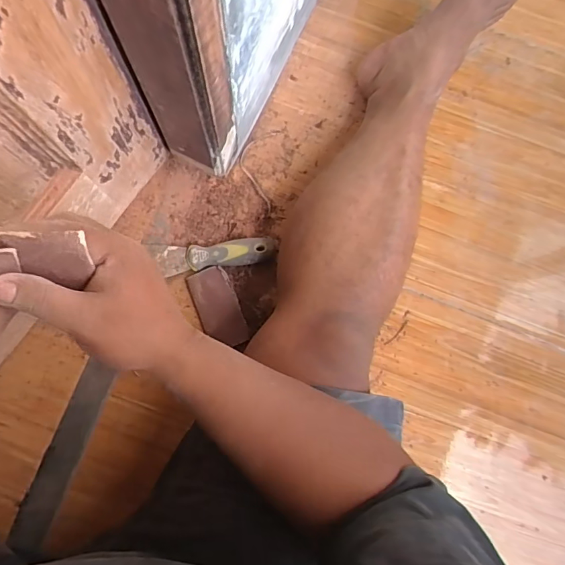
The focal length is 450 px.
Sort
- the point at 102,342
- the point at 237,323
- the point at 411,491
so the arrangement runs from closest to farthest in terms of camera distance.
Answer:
1. the point at 102,342
2. the point at 411,491
3. the point at 237,323

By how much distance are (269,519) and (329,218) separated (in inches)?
11.54

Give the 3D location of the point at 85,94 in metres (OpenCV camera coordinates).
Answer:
(-0.165, -0.157, 0.377)

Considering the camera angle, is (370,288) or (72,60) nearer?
(72,60)

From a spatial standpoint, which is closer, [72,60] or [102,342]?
[102,342]

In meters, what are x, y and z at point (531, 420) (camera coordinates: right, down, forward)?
(0.308, 0.171, 0.559)

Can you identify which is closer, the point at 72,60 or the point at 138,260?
the point at 138,260

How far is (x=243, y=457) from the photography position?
0.34m

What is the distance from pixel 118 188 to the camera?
0.52 meters

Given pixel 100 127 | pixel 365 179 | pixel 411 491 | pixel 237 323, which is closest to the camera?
pixel 411 491

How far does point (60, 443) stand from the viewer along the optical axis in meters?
0.52

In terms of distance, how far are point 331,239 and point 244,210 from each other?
0.15m

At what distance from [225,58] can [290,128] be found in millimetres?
198

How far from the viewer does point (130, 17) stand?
334mm

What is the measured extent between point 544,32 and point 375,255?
45.8 centimetres

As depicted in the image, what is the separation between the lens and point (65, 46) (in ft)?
1.08

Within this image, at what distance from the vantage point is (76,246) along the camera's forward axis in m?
0.28

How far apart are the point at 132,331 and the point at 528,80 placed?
0.64 metres

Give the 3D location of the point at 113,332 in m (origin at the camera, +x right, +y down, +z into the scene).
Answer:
(-0.109, 0.032, 0.289)

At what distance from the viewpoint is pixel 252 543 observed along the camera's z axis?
0.37 m

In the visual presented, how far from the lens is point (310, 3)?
621 millimetres

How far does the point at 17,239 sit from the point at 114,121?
204 mm

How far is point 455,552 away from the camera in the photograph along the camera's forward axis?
28.6 centimetres
